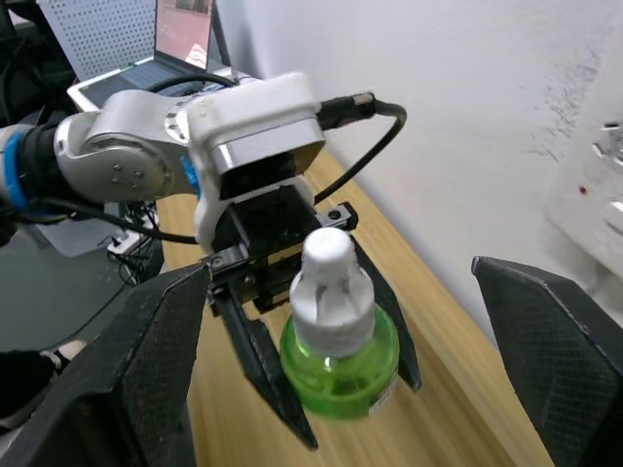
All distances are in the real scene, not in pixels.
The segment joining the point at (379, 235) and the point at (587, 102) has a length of 28.3 cm.
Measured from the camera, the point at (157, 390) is 6.9 cm away.
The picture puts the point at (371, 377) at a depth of 13.0 cm.
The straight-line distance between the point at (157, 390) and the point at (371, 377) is 8.1 cm.
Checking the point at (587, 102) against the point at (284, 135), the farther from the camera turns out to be the point at (587, 102).
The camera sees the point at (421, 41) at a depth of 35.1 cm.
